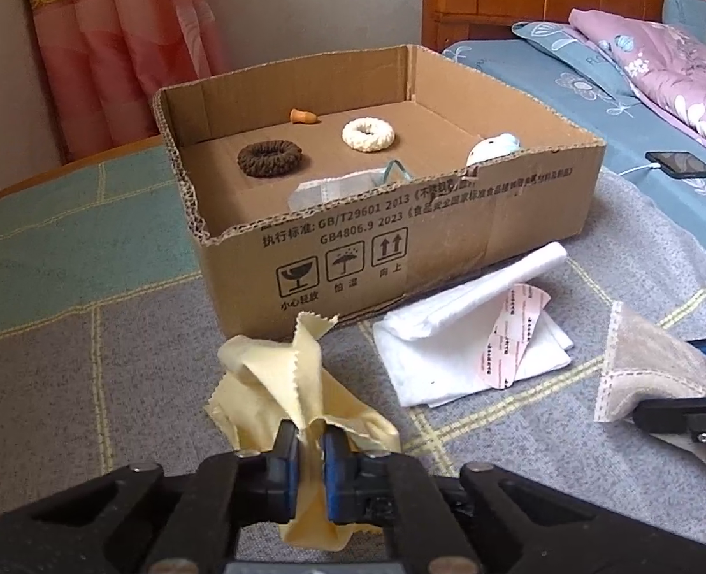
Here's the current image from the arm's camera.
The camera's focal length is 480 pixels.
depth reading for the surface at (168, 18): 67.7cm
the surface at (661, 185) distance to camera: 64.1cm
the surface at (183, 330) depth from viewpoint: 25.1cm
